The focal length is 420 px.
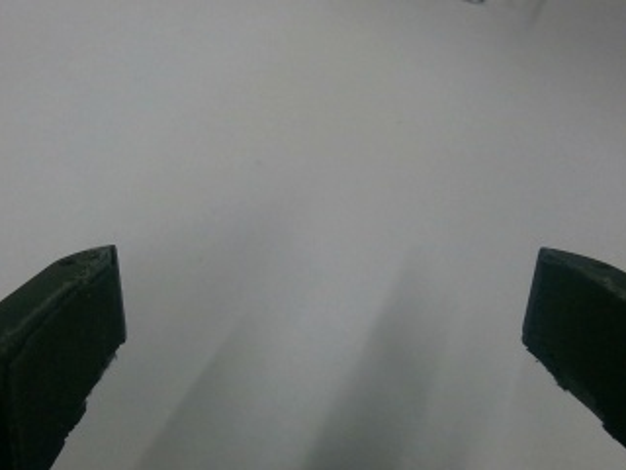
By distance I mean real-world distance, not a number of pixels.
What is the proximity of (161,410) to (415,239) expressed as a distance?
10.6 cm

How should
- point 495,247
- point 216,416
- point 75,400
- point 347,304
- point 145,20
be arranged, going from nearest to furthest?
point 75,400 → point 216,416 → point 347,304 → point 495,247 → point 145,20

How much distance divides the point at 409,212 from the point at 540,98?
0.376 ft

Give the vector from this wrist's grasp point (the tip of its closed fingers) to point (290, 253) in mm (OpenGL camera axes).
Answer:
(-11, 0, -39)

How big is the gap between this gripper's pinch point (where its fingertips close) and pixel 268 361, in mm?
40

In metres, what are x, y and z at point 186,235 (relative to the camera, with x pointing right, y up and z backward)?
(-0.046, 0.000, -0.150)

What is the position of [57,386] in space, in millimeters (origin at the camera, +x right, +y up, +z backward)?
(-40, -24, -63)

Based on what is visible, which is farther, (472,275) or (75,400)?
(472,275)

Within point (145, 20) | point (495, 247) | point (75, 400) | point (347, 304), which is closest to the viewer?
point (75, 400)

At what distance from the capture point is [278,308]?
0.140 metres

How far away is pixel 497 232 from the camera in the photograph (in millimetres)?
172

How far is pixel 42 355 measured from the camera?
6.0 cm

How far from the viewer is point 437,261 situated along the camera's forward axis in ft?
0.523

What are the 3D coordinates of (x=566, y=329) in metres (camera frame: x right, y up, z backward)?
(0.049, -0.018, -0.085)

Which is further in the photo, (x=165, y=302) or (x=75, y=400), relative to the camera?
(x=165, y=302)

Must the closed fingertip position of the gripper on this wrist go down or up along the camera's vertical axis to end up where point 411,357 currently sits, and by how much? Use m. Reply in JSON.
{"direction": "down", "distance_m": 0.033}

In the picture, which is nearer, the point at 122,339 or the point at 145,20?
the point at 122,339

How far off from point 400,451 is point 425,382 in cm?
2.2

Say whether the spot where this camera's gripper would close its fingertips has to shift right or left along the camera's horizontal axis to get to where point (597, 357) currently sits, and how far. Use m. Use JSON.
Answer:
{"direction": "right", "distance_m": 0.048}

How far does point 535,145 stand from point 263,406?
170 millimetres

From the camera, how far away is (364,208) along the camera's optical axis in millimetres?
169

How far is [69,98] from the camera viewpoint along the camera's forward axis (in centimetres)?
18.1

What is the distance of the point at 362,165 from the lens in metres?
0.182

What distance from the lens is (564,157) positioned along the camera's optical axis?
20.2 cm

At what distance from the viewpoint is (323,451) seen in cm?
11.8

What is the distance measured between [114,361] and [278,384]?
50 millimetres

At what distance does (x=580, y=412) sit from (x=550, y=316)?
6.9 cm
